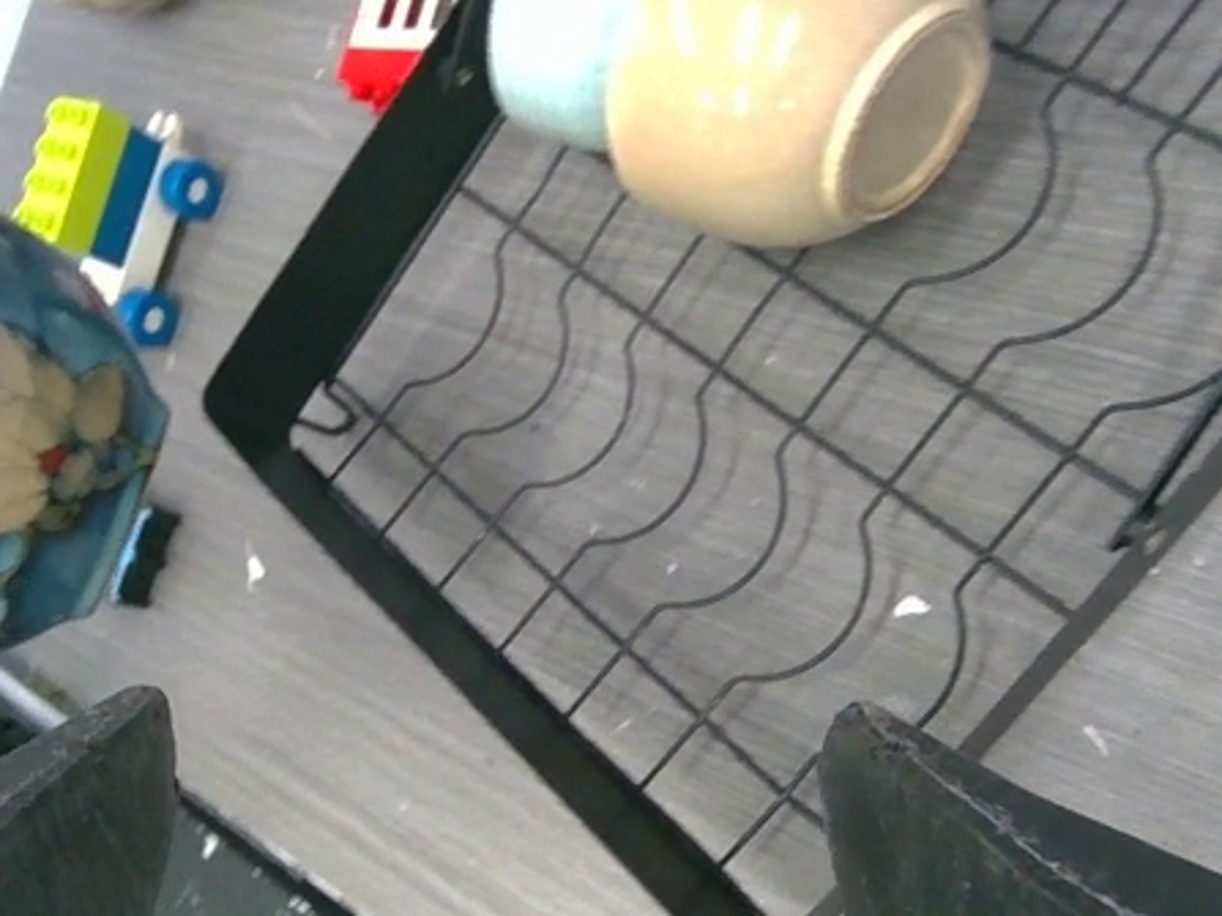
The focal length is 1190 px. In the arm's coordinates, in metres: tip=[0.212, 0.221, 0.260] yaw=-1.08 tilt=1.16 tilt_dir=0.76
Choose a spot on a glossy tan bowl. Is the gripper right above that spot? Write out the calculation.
Glossy tan bowl: at (802, 56)
Spot straight below the gripper: (940, 779)
Gap right in the image ≈ 0.005 m (as if seen from straight overhead; perspective puts the point's pixel left of the landing spot)
Gap up in the image ≈ 0.174 m
Image right, in the arm's axes = (cos(yaw), sin(yaw)) = (cos(-1.08), sin(-1.08)) = (0.471, -0.882)
Image up, in the arm's axes = (-sin(yaw), cos(yaw)) = (0.882, 0.471)
Move = gap right × image right + gap up × image up = 0.005 × (0.471, -0.882) + 0.174 × (0.882, 0.471) = (0.156, 0.078) m
New position = tip + move = (0.212, 0.221) + (0.156, 0.078) = (0.368, 0.299) m
Length of the move = √(0.156² + 0.078²) = 0.174 m
Lined up (within 0.02 m)? 0.174 ≥ 0.02, so no
